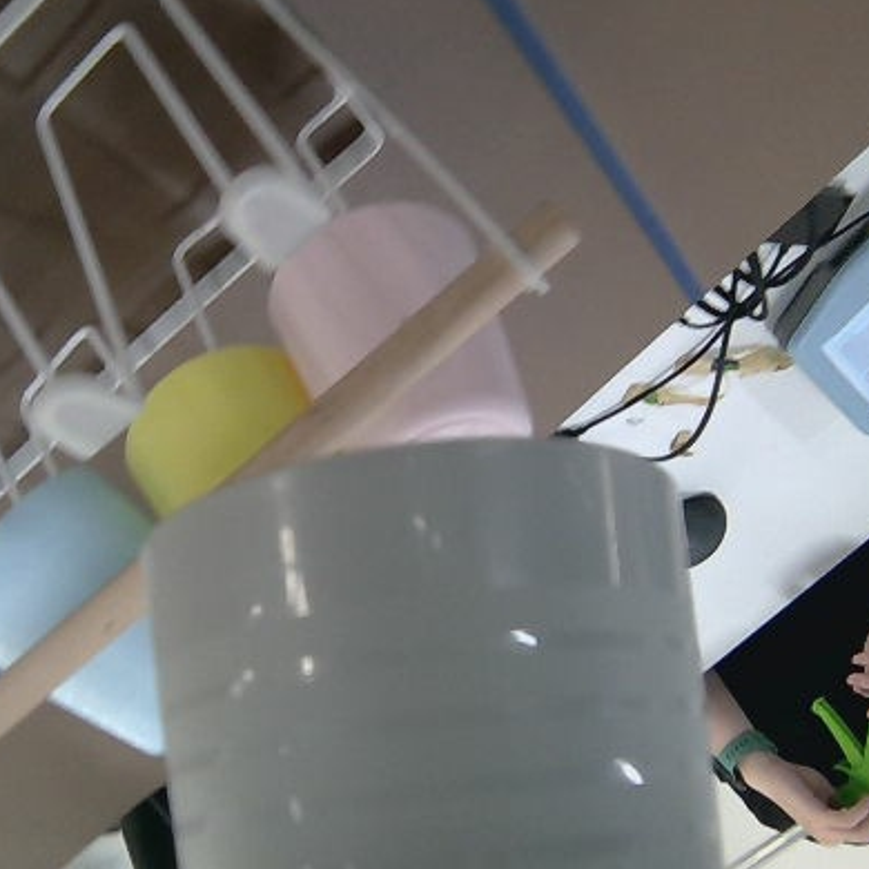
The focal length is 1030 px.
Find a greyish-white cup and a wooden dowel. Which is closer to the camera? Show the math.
Greyish-white cup: at (428, 658), depth: about 10.6 cm
Wooden dowel: at (489, 284), depth: about 25.0 cm
Compare the depths: 10.6 < 25.0
Closer: greyish-white cup
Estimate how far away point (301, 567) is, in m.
0.111
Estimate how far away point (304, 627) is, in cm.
11.0
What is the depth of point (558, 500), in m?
0.115
